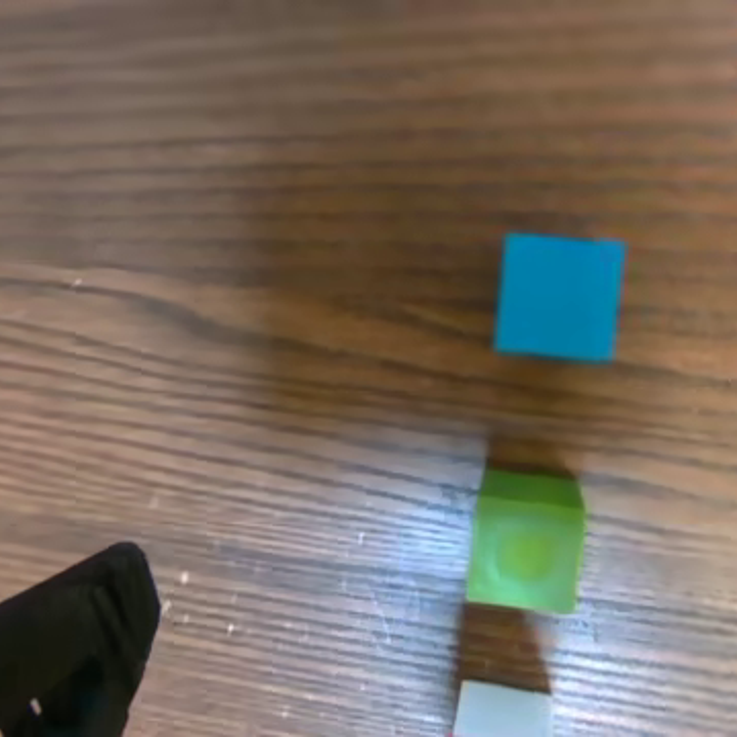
- Is the blue cube @ (561, 273) inside 100 mm of the manipulator's finger tips?
- Yep.
- Is the green cube @ (531, 521) inside 90 mm of the manipulator's finger tips?
- Yep.
